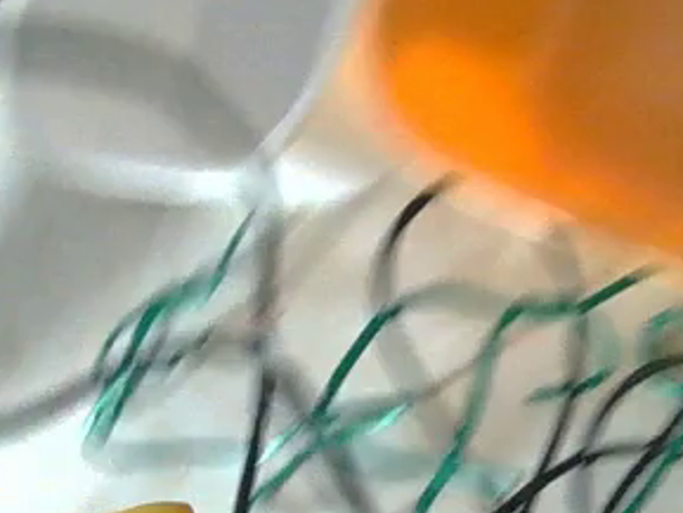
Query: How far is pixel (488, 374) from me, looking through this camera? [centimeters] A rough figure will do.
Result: Somewhere near 27 cm.
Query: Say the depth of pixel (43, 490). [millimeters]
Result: Somewhere near 386 mm.
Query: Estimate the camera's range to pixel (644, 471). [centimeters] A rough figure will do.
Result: The camera is 24 cm from pixel (644, 471).
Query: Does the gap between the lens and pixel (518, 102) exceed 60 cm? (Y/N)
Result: N
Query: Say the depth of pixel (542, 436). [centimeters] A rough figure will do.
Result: Maybe 26 cm.
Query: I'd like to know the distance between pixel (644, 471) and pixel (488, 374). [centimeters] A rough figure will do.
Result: approx 5 cm
